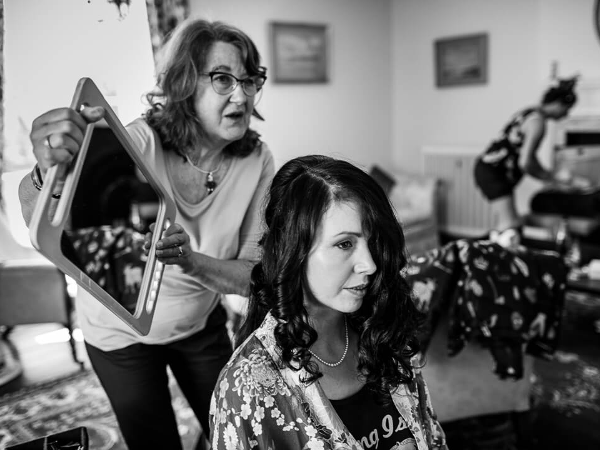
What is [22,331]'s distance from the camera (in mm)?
3642

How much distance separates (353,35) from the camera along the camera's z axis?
566 cm

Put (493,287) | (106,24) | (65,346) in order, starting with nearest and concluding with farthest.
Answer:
(106,24)
(493,287)
(65,346)

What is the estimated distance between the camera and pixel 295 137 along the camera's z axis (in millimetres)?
5349

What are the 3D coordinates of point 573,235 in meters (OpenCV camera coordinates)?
(2.11, 0.08, 4.43)

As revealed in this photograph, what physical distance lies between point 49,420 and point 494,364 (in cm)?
191

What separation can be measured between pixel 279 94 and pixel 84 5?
4322 millimetres

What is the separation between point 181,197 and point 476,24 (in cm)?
476

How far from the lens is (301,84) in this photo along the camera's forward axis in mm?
5313

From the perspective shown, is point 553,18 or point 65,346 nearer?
point 65,346

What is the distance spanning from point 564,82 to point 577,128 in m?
1.26

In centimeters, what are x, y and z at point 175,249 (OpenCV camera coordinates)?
(-23, 4, 107)

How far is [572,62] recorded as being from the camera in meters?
4.66

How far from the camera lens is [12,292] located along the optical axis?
298cm

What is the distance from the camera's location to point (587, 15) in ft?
14.9

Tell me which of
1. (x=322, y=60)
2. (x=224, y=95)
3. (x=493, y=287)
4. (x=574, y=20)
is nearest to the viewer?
(x=224, y=95)

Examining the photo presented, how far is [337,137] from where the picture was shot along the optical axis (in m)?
5.68

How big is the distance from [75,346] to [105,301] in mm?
2689

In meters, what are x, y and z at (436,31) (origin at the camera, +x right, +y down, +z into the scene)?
(1.33, -1.88, 5.61)

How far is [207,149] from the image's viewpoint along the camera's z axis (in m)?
1.34

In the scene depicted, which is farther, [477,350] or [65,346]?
[65,346]

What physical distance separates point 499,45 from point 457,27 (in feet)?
1.62

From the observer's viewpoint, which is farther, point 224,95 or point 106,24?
point 224,95
